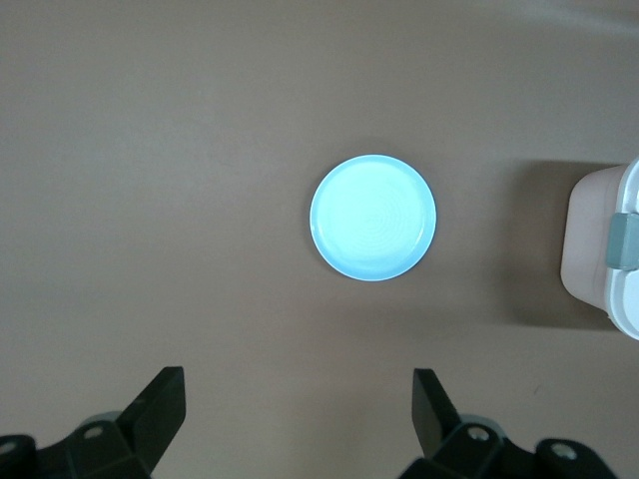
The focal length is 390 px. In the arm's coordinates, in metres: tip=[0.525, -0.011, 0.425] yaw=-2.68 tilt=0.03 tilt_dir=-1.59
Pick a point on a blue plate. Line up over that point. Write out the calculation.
Blue plate: at (373, 214)
Going straight down, the gripper lands at: (312, 267)
Error right in the picture ≈ 0.095 m
Error up in the picture ≈ 0.080 m
Picture right, in the arm's axes = (cos(yaw), sin(yaw)) = (cos(-2.68), sin(-2.68)) = (-0.895, -0.445)
Picture up, in the arm's axes = (-sin(yaw), cos(yaw)) = (0.445, -0.895)
Move = error right * picture right + error up * picture up = 0.095 * (-0.895, -0.445) + 0.080 * (0.445, -0.895) = (-0.049, -0.114) m
New position = tip + move = (0.525, -0.011) + (-0.049, -0.114) = (0.476, -0.125) m
Distance to move = sqrt((-0.049)^2 + (-0.114)^2) = 0.124 m
Lined up to begin with (within 0.02 m)? 0.124 >= 0.02, so no
